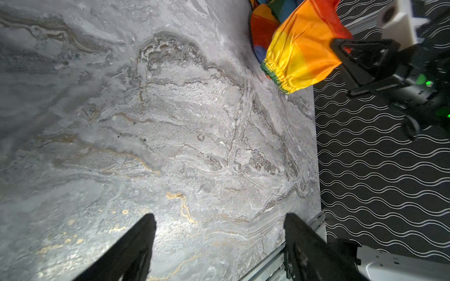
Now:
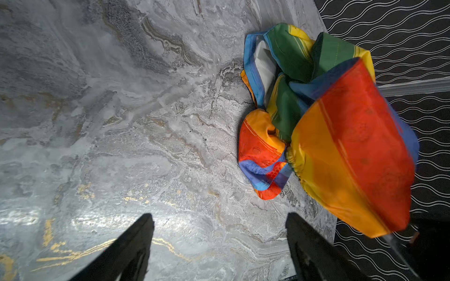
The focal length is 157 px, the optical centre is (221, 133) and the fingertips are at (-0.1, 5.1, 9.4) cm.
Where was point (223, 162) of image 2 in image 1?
[177, 158]
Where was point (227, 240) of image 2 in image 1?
[208, 236]
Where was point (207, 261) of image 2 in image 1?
[189, 269]
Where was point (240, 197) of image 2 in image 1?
[211, 188]
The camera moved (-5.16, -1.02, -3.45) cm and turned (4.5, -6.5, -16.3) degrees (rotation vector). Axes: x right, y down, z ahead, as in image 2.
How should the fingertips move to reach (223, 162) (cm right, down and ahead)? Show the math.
In image 1: (177, 158)
Lens distortion: small
With the camera's turn undone = (177, 158) rotated by (-4.5, 6.5, 16.3) degrees = (188, 159)
Parallax in x = 188 - 223 = -35 px
Pixels from centre = 188 - 221 = -33 px
Depth = (focal length × move right - pixels from centre × move ahead) / parallax = (157 × (-5.16) - (-33) × (-3.45)) / (-35) = (-810.12 - 113.85) / (-35) = -923.97 / (-35) = 26.4 cm
Right of the camera ≈ 0.3 cm
Down from the camera ≈ 4.6 cm
From the fingertips = (right, down, depth) - fingertips = (0.3, 4.6, 26.4) - (-0.1, 5.1, 9.4) = (0.4, -0.5, 17.0) cm
Between the fingers? no
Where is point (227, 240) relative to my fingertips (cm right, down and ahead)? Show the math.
In image 1: (208, 236)
Lens distortion: small
With the camera's turn undone = (208, 236) rotated by (-4.5, 6.5, 16.3) degrees = (194, 247)
Parallax in x = 194 - 227 = -33 px
Pixels from centre = 194 - 221 = -27 px
Depth = (focal length × move right - pixels from centre × move ahead) / parallax = (157 × (-5.16) - (-27) × (-3.45)) / (-33) = (-810.12 - 93.15) / (-33) = -903.27 / (-33) = 27.4 cm
Right of the camera ≈ 1.2 cm
Down from the camera ≈ 17.6 cm
From the fingertips = (right, down, depth) - fingertips = (1.2, 17.6, 27.4) - (-0.1, 5.1, 9.4) = (1.3, 12.5, 18.0) cm
Between the fingers? no
